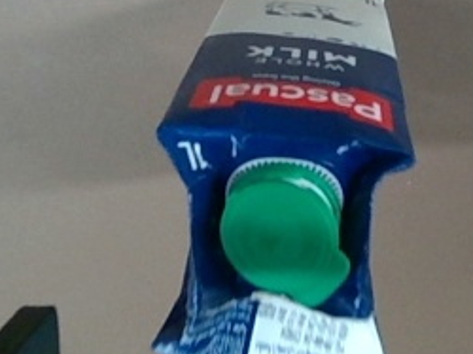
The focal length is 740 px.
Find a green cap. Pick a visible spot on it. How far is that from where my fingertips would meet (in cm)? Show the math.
Where the fingertips would meet: pixel (275, 353), depth ≈ 16.4 cm
Green cap: pixel (279, 228), depth ≈ 17.9 cm
Ahead = object depth − fingertip depth = 17.9 − 16.4 = 1.5 cm
Right of the fingertips ≈ 0.0 cm
Down from the fingertips ≈ -2.5 cm
Straight-line distance = √(ahead² + right² + down²) = √(1.5² + 0.0² + (-2.5)²) = 2.9 cm
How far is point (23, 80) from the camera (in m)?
0.377
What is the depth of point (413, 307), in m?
0.423
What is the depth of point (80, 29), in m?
0.368
